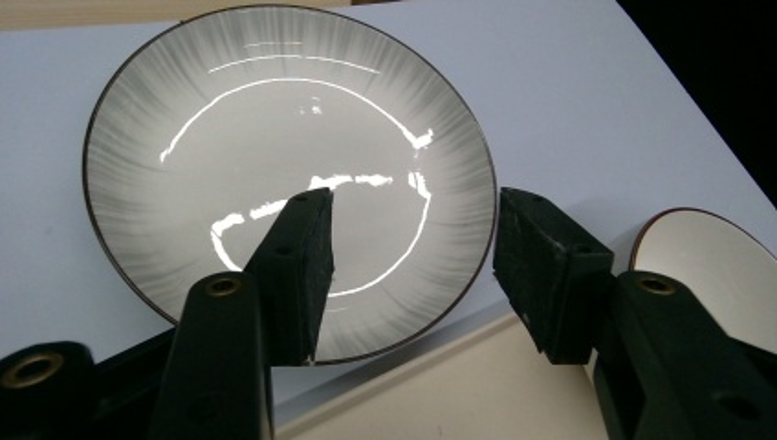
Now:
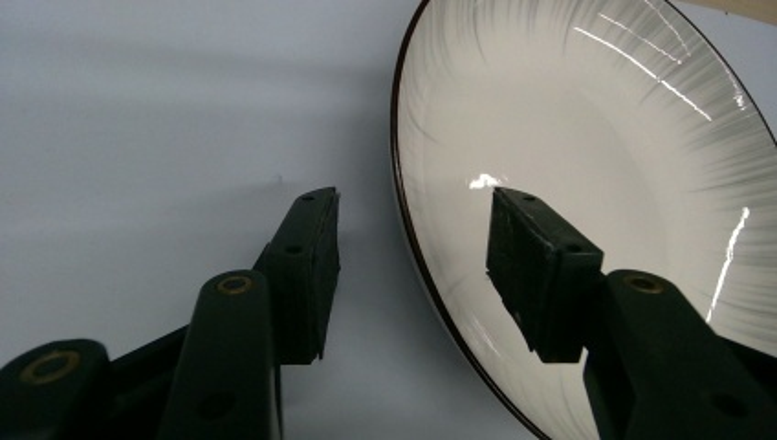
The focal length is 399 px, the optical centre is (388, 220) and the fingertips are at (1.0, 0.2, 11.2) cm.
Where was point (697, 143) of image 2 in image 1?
[417, 109]
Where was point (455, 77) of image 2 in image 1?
[174, 118]
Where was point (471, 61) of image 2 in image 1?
[188, 99]
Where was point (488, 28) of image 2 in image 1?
[197, 67]
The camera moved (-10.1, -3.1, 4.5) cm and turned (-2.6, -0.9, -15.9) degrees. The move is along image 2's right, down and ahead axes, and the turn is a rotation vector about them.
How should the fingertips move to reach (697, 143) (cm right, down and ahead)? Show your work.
Same point in image 1: (417, 109)
Lens distortion: small
Without the rotation = (417, 109) rotated by (2.6, 0.9, 15.9) degrees = (456, 103)
Shift in x = 456 - 697 = -241 px
Pixels from centre = 456 - 388 = 68 px
Depth = (focal length * move right - pixels from centre * move ahead) / shift = (399 * (-10.1) - 68 * 4.5) / (-241) = (-4029.9 - 306) / (-241) = -4335.9 / (-241) = 18.0 cm
Right of the camera ≈ 14.1 cm
Down from the camera ≈ -3.5 cm
Offset = (right, down, depth) - fingertips = (14.1, -3.5, 18.0) - (1.0, 0.2, 11.2) = (13.1, -3.7, 6.8) cm
If I closed now, would that point be between the fingertips? no
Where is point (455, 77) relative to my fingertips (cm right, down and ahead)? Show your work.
Same point in image 1: (174, 118)
Lens distortion: small
Without the rotation = (174, 118) rotated by (2.6, 0.9, 15.9) degrees = (217, 45)
Shift in x = 217 - 455 = -238 px
Pixels from centre = 217 - 388 = -171 px
Depth = (focal length * move right - pixels from centre * move ahead) / shift = (399 * (-10.1) - (-171) * 4.5) / (-238) = (-4029.9 - (-769.5)) / (-238) = -3260.4 / (-238) = 13.7 cm
Right of the camera = (x - centre x) * depth / focal length = (455 - 388) * 13.7 / 399 = 2.3 cm
Down from the camera = (y - centre y) * depth / focal length = (77 - 220) * 13.7 / 399 = -4.9 cm
Offset = (right, down, depth) - fingertips = (2.3, -4.9, 13.7) - (1.0, 0.2, 11.2) = (1.3, -5.1, 2.5) cm
If I closed now, would that point be between the fingertips? no
